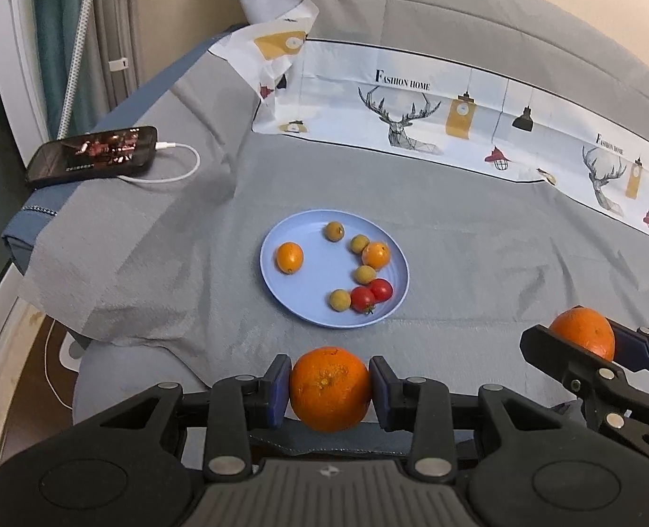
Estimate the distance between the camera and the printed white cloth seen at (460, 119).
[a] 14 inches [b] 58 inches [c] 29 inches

[c] 29 inches

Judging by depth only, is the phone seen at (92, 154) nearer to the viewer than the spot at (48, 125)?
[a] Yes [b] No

[a] Yes

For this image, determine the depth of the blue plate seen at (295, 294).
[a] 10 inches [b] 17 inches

[b] 17 inches

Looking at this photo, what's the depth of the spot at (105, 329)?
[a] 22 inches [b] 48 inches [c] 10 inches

[c] 10 inches

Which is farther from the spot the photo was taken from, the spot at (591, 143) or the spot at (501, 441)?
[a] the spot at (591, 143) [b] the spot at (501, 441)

[a] the spot at (591, 143)

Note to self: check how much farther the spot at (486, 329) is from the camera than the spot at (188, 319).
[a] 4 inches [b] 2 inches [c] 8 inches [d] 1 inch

[a] 4 inches

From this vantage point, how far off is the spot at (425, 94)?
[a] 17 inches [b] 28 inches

[b] 28 inches

